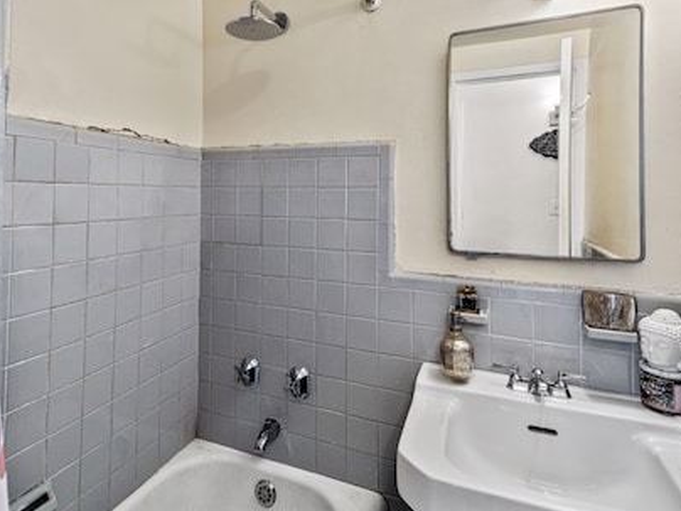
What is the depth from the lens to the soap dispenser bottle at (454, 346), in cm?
113.4
